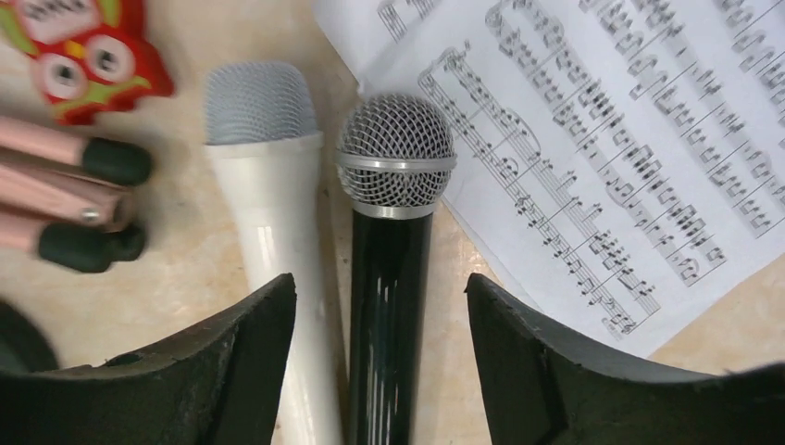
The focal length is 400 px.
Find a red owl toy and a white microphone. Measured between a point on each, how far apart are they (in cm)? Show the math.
Red owl toy: pixel (99, 69), depth ≈ 16.7 cm
White microphone: pixel (266, 141), depth ≈ 15.1 cm
Offset in the image plane ≈ 8.4 cm
Depth offset = 16.7 − 15.1 = 1.6 cm
Distance = √(offset in the image plane² + depth offset²) = √(8.4² + 1.6²) = 8.6 cm
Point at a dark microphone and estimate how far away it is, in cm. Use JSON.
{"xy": [396, 158], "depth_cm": 14.9}
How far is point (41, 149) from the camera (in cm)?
17.0
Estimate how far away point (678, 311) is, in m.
0.214
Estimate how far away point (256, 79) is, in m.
0.150
